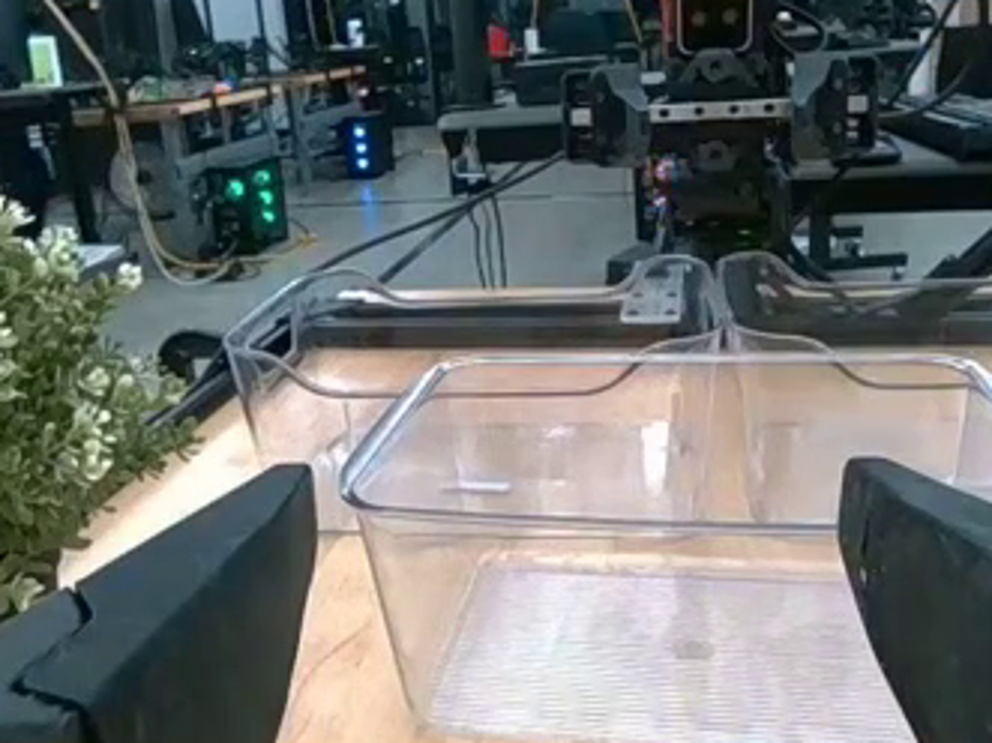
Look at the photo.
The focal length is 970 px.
**Question:** How far the fingers are from the container at pixel 594,492 (cm)? Answer in JSON.
**Answer:** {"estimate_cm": 38.4}

